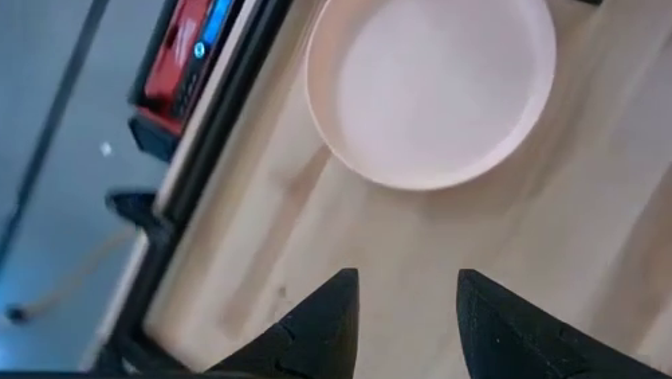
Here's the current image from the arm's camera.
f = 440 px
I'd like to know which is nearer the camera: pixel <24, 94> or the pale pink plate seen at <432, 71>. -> The pale pink plate seen at <432, 71>
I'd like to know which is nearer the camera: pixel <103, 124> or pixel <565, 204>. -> Pixel <565, 204>
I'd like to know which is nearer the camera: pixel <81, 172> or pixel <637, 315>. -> Pixel <637, 315>
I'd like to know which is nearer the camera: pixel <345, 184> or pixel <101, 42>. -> Pixel <345, 184>
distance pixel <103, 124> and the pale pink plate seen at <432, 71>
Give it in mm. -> 1570 millimetres
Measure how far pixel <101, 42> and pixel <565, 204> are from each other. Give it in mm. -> 1761 millimetres
